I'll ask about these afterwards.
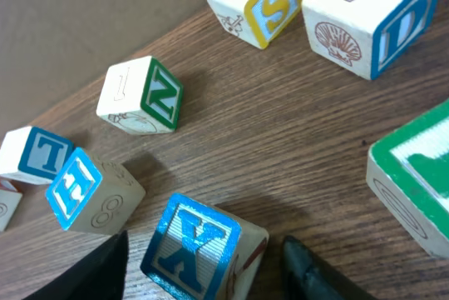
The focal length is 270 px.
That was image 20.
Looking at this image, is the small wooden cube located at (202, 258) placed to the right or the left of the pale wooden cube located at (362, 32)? Left
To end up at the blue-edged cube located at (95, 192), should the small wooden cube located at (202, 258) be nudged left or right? Left
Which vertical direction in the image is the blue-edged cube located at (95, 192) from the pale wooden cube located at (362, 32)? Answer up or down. Down
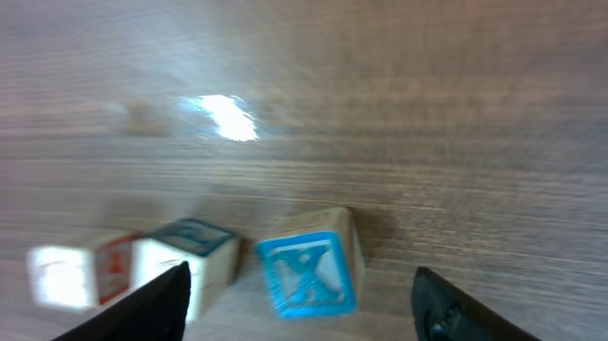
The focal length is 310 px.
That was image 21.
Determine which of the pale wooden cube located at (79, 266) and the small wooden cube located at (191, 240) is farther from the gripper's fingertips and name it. The pale wooden cube
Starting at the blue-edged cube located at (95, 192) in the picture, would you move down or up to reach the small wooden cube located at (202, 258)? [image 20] Down
